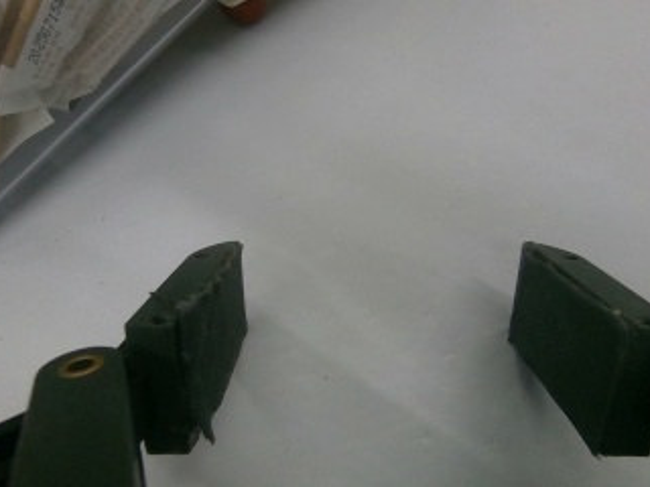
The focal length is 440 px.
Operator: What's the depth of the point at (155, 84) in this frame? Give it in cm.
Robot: Looks like 14.6 cm.
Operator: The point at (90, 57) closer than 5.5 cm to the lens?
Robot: No
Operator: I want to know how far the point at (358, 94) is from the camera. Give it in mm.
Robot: It's roughly 142 mm from the lens.
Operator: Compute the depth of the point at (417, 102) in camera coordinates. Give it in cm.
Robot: The camera is 14.0 cm from the point at (417, 102).
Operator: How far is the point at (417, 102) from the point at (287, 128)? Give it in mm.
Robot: 43 mm or so.
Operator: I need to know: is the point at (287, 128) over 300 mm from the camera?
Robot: No
